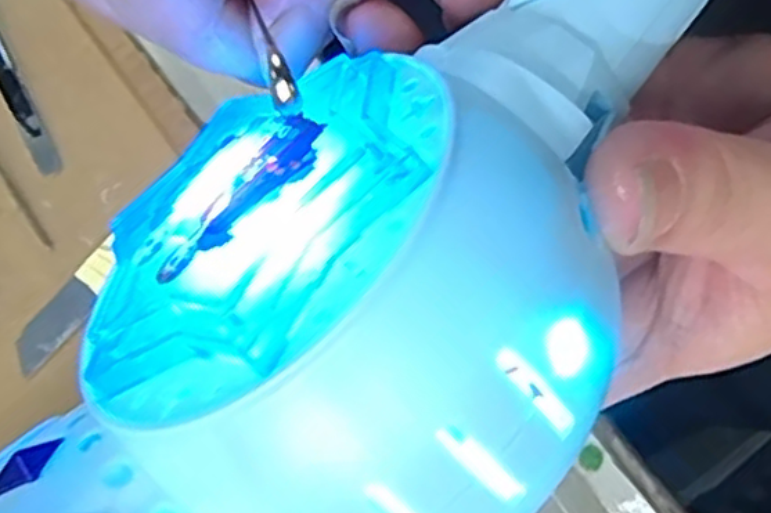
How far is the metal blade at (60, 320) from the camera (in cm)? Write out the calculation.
Opposite edges: (92, 290), (20, 367)
Real span ≈ 4.7 cm
Span in pixels = √((92 − 20)² + (367 − 290)²) = 105 px
Focal length ≈ 840 px
Depth = focal length × real span / span in pixels = 840 × 4.7 / 105 = 37.6 cm
